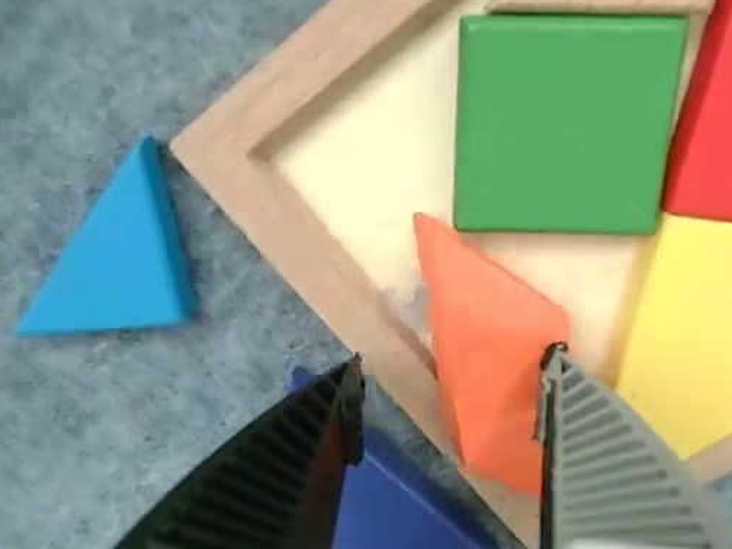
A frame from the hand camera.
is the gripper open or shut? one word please open
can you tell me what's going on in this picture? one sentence a gripper is reaching over a wooden puzzle tray with colourful shaped pieces, some in the tray and some lying on a mottled grey surface.
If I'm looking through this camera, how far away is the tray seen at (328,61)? 10.6 cm
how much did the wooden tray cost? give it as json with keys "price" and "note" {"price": null, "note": "can't tell the price from the photo"}
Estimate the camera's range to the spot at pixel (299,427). 11.0 cm
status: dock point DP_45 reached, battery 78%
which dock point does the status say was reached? dock point DP_45
